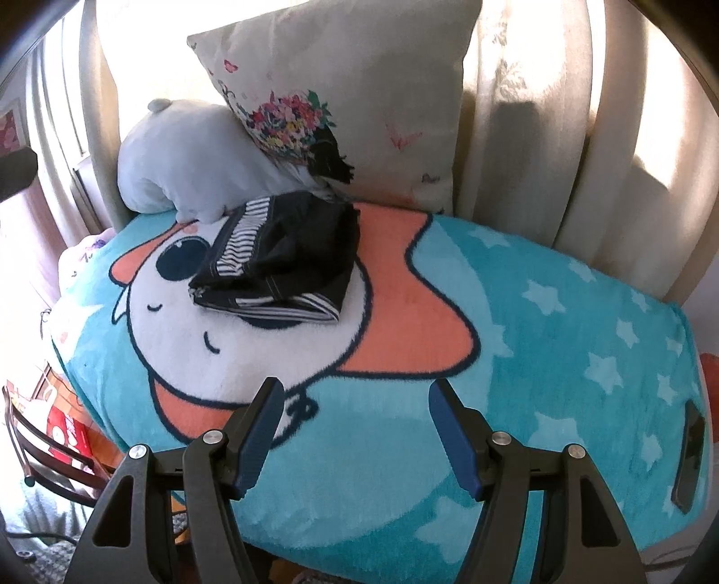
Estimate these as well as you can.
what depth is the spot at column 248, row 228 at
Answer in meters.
0.253 meters
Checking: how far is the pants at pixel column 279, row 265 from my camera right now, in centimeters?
22.6 centimeters
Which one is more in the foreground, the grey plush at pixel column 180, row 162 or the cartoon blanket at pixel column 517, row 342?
the cartoon blanket
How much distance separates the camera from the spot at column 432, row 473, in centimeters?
16.2 centimeters
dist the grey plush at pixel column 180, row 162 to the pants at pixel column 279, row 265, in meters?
0.282 meters
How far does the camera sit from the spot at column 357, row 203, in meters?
0.370 meters
